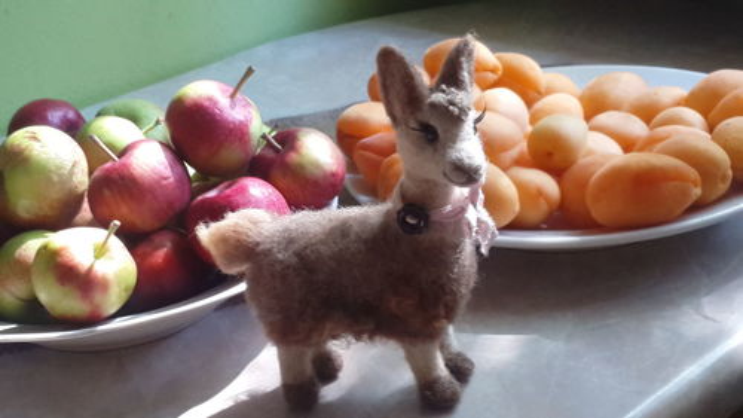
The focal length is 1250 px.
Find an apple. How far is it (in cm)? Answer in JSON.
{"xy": [214, 127], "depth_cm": 71.2}
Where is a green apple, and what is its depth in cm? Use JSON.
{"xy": [83, 274], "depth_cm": 64.1}
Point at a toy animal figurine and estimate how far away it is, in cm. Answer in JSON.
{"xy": [378, 247], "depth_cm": 59.9}
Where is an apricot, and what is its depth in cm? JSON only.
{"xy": [642, 189], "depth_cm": 69.0}
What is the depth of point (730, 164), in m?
0.723
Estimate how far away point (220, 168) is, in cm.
73.0
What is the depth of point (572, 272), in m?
0.730
